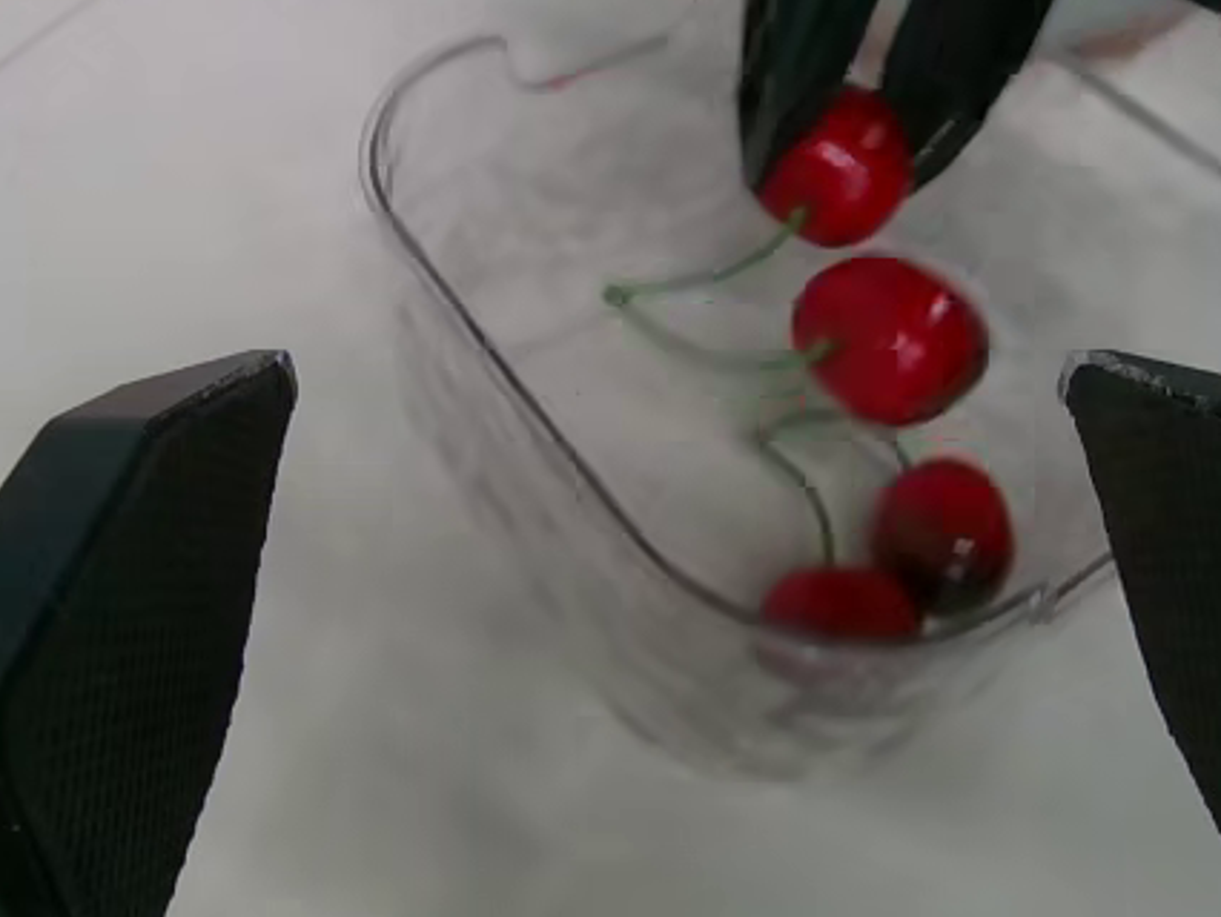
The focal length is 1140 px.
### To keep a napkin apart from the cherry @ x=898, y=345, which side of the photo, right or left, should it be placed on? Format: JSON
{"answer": "left"}

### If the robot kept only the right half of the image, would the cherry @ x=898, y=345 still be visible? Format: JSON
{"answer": "yes"}

